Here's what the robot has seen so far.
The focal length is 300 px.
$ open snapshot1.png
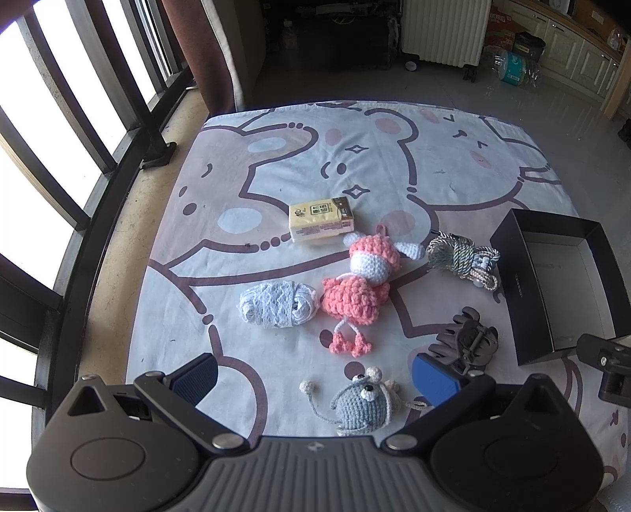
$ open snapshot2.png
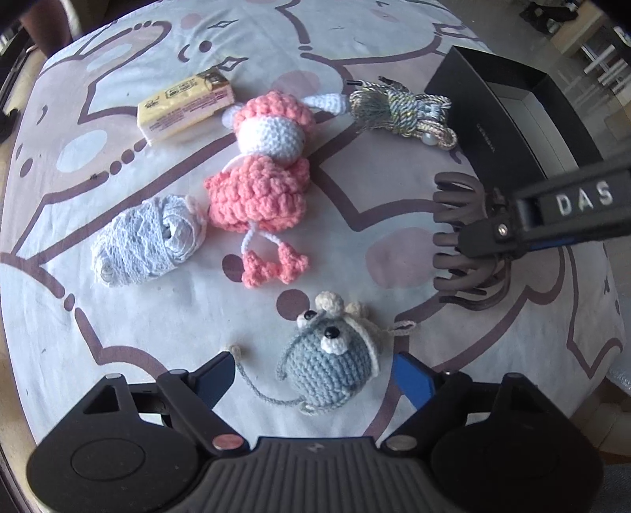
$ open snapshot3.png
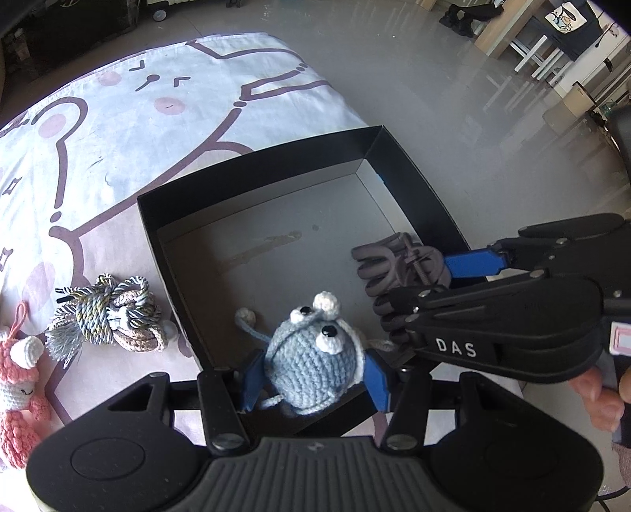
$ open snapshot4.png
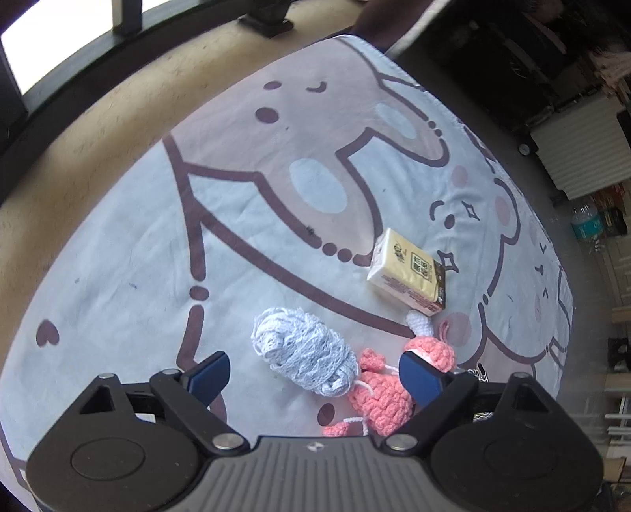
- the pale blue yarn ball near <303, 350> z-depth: 19.3 cm.
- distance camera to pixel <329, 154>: 27.5 cm.
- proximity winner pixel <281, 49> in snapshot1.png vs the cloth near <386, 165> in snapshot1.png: The cloth near <386, 165> in snapshot1.png.
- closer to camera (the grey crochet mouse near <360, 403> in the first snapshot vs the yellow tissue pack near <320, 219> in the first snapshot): The grey crochet mouse.
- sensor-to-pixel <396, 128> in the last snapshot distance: 32.0 cm.
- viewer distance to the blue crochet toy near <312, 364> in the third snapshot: 13.1 cm.
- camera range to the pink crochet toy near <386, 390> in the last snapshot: 21.0 cm.
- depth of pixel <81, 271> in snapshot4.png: 18.0 cm.
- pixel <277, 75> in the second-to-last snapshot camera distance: 30.4 cm.
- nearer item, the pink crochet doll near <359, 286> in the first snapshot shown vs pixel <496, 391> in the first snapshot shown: Pixel <496, 391> in the first snapshot shown.
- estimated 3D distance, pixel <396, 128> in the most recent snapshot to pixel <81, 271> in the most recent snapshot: 37.1 cm.
